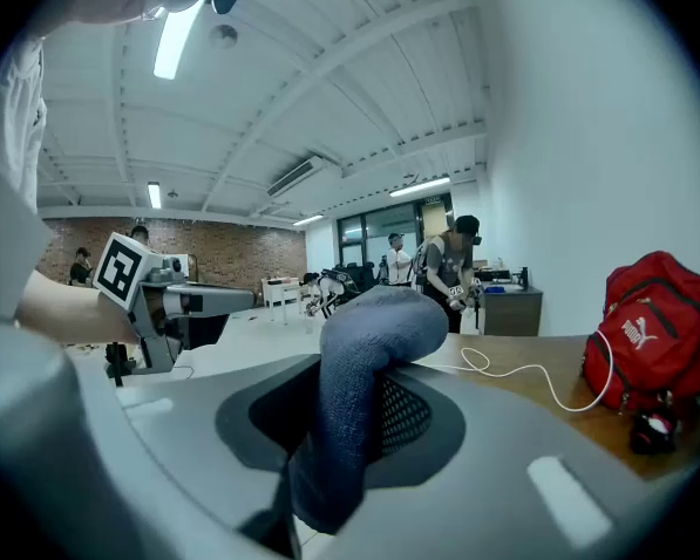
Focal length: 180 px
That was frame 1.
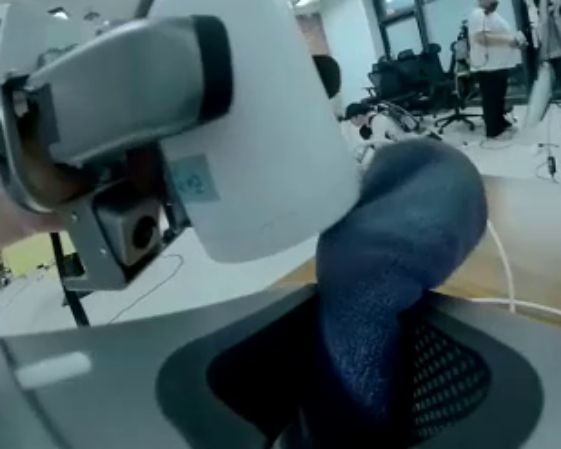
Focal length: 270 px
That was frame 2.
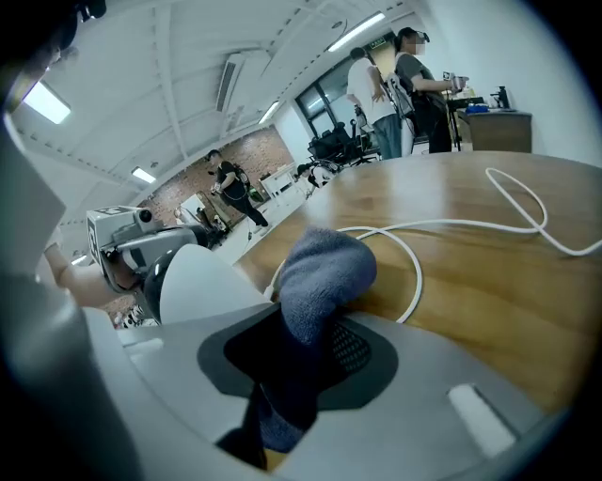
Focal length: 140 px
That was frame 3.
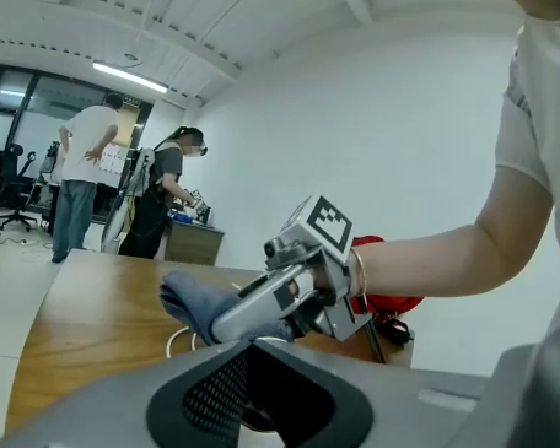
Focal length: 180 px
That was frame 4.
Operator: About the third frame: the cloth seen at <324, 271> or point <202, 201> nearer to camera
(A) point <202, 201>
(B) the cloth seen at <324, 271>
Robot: B
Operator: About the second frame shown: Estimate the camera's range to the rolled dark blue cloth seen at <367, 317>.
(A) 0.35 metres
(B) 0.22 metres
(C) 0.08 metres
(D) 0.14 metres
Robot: C
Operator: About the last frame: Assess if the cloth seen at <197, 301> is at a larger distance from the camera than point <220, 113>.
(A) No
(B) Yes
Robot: A
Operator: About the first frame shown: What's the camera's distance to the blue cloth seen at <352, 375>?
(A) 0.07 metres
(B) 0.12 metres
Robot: A
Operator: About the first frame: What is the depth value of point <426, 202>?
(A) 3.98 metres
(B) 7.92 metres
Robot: A
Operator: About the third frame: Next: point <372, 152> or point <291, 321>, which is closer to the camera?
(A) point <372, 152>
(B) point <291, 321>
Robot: B
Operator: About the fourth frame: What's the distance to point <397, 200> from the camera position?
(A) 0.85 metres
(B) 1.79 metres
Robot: A
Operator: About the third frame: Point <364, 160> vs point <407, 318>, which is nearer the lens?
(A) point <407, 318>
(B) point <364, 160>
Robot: A
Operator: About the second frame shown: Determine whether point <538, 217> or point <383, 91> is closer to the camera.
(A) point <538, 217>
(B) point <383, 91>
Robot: A
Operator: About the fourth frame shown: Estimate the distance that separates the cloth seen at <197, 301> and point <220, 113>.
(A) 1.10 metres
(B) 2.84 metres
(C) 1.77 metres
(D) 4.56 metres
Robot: B
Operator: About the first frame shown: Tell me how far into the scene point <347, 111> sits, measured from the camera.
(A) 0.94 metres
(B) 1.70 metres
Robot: B
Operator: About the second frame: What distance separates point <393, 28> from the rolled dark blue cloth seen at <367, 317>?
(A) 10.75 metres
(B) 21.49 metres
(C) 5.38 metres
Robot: C
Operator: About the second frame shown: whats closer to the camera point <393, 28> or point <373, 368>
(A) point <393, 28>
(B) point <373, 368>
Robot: B
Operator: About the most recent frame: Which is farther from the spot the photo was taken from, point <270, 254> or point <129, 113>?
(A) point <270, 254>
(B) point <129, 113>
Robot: B
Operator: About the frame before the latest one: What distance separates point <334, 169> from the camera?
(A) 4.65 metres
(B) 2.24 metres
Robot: B
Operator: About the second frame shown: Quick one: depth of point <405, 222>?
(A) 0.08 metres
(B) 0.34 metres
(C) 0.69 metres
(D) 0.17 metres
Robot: A
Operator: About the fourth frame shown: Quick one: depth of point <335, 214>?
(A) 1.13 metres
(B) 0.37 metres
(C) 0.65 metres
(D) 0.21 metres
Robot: D
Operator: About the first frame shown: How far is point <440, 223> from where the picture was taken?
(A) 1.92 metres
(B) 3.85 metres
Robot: B
